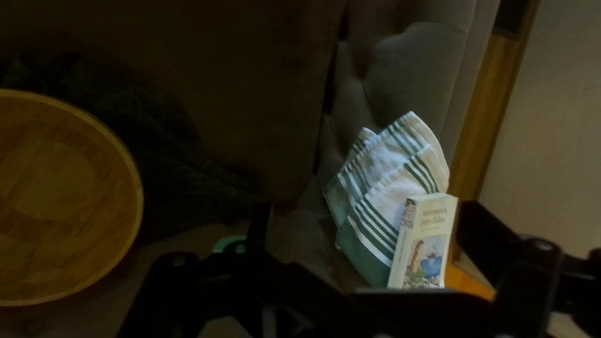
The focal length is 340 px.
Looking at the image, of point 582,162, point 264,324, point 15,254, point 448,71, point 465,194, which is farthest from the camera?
point 465,194

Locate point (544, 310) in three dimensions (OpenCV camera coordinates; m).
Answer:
(0.057, 0.033, 0.080)

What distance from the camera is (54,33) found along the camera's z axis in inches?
21.02

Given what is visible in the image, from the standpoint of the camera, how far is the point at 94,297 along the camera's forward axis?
0.542 meters

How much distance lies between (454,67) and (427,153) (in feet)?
0.594

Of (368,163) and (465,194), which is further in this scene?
(465,194)

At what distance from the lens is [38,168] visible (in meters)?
0.528

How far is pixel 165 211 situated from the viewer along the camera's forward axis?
63.9cm

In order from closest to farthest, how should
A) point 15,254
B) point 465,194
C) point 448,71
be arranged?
point 15,254
point 448,71
point 465,194

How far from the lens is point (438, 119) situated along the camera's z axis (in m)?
0.673

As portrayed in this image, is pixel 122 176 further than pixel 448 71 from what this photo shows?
No

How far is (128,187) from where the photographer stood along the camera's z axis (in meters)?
0.504

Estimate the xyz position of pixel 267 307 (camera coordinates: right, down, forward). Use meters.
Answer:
(-0.009, 0.038, 0.095)

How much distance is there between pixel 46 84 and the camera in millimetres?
483

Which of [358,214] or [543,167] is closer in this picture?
[358,214]

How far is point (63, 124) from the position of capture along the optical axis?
48.7 centimetres

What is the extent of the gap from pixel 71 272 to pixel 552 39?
1.726 m

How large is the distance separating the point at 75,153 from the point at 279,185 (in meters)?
0.412

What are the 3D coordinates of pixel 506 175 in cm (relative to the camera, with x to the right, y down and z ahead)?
(95.3, 2.2, 160.6)

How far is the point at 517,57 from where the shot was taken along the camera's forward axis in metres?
1.484

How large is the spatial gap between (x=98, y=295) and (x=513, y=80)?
66.82 inches

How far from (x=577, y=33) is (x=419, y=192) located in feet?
4.037

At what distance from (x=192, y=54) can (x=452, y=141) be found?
1.918 feet
